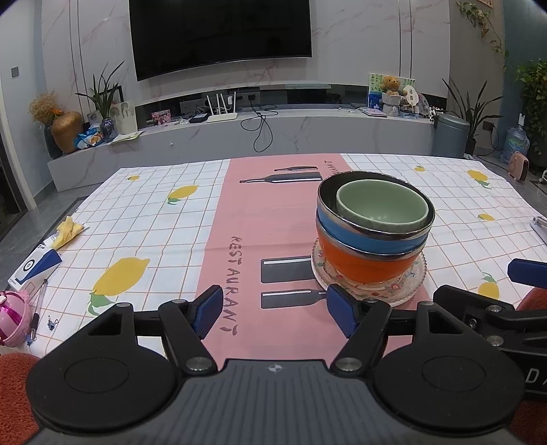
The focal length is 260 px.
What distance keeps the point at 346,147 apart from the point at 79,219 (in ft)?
5.015

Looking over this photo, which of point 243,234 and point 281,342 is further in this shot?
point 243,234

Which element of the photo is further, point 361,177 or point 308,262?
point 308,262

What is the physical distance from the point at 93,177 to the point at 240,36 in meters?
1.498

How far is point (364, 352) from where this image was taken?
6.4cm

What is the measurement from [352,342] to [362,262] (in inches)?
6.52

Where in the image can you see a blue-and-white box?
(34, 269)

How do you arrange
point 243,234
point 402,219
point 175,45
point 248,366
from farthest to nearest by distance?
point 175,45 → point 243,234 → point 402,219 → point 248,366

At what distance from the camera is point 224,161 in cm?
64.4

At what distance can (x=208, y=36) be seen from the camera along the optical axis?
1.239 meters

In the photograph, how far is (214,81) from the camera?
4.963 ft

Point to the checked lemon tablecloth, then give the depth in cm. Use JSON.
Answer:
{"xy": [154, 233], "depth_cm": 40.8}

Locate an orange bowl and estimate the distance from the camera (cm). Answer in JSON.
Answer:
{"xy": [362, 264], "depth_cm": 22.7}

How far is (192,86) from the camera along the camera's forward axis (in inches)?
59.85

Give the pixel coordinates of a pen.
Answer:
(36, 315)

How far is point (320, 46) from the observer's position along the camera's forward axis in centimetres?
137.3

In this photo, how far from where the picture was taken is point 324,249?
25.6 centimetres

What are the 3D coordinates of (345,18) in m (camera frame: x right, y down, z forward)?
(0.481, -1.414, 1.237)

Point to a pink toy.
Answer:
(12,318)

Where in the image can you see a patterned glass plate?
(410,277)

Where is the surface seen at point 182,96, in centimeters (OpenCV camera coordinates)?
(-65.9, -94.7, 156.7)

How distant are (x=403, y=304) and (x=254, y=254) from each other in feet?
0.681

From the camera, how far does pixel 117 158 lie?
1.545 metres
